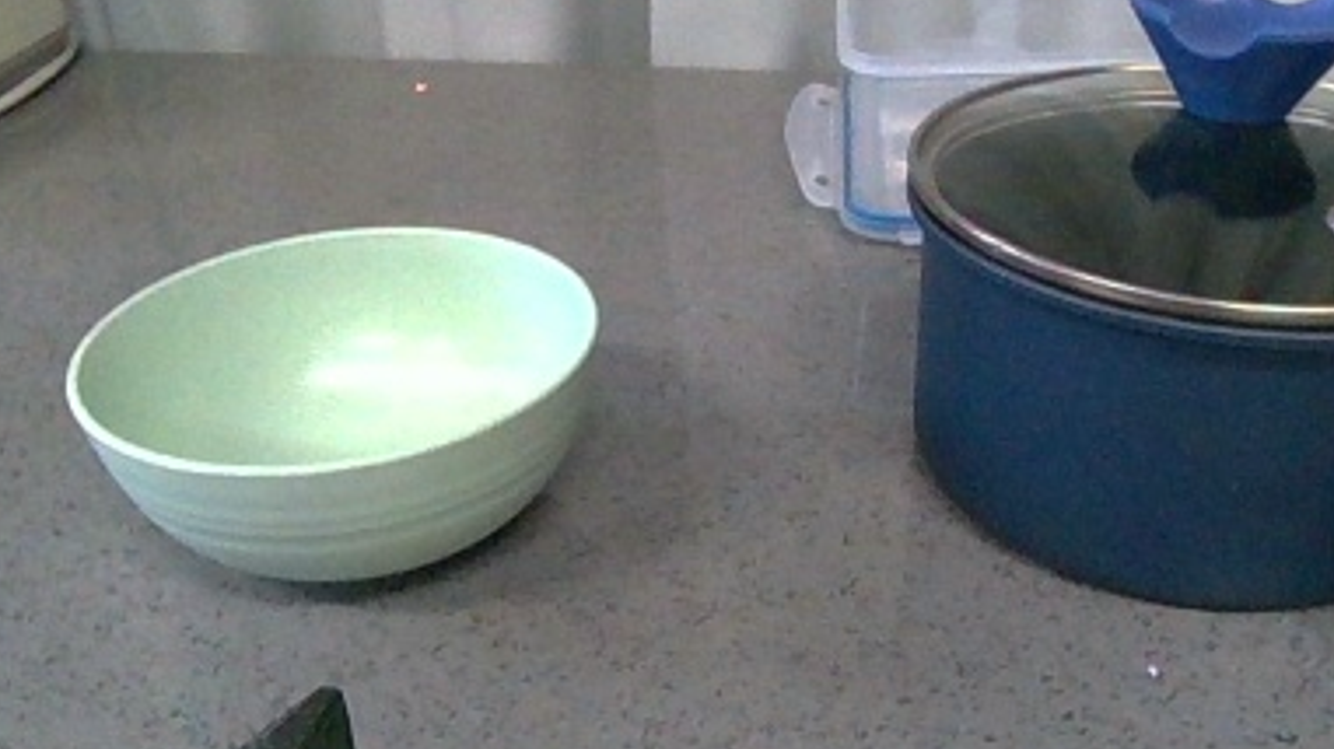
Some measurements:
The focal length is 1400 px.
Hit the green bowl at (x=334, y=400) sideways toward the farthest side edge of the frame. Which way is that, right or left?
A. right B. left
Answer: A. right
To centre the green bowl at (x=334, y=400) by extending the frame, which side should I extend, left or right?
A. right B. left
Answer: B. left
Suppose the arm on whichever side of the frame is closer handles the dark navy pot at (x=1230, y=372). Is that the left-side arm?
A. no B. yes
Answer: A. no
